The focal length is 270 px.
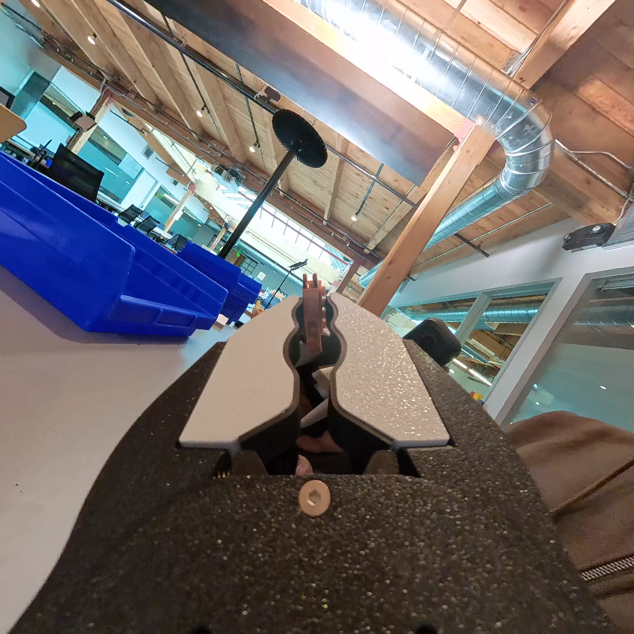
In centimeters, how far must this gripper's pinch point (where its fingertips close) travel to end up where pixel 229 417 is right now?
8.6

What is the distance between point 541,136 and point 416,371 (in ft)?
7.462

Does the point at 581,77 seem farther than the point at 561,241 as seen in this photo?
No

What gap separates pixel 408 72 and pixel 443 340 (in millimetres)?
2128

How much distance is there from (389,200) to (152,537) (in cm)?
493.7

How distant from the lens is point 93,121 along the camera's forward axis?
165.70 inches

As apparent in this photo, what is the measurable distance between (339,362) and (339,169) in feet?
15.319

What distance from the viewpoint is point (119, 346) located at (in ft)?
0.962

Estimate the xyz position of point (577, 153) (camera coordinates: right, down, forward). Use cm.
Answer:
(191.4, -120.5, 195.5)

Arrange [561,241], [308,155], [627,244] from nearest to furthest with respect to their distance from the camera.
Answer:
[308,155] < [627,244] < [561,241]

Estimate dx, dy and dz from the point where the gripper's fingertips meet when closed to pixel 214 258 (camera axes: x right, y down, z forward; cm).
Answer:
(-39.9, -21.8, 89.2)

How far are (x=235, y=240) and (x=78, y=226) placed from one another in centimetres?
147.5

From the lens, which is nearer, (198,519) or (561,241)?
(198,519)

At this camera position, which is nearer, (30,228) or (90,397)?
(90,397)

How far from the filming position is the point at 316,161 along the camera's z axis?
5.726 ft

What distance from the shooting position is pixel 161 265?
486 millimetres

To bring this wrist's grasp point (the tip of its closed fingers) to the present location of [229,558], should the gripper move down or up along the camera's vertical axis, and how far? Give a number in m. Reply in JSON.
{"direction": "down", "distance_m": 0.048}

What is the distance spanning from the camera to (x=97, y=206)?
0.472m

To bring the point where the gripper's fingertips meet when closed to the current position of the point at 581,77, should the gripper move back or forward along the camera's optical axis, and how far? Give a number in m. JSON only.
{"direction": "forward", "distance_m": 1.636}

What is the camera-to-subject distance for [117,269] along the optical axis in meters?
0.268

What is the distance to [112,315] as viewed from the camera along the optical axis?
0.894 feet

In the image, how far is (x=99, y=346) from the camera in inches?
10.52

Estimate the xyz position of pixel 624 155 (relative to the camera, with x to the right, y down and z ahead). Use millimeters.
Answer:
(2237, -1178, 1935)

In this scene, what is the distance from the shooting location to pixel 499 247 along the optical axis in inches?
131.78

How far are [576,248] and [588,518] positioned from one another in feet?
9.293

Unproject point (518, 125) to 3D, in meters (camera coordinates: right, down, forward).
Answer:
(1.197, -1.136, 1.577)

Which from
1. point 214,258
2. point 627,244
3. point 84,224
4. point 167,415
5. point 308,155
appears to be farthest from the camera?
point 627,244
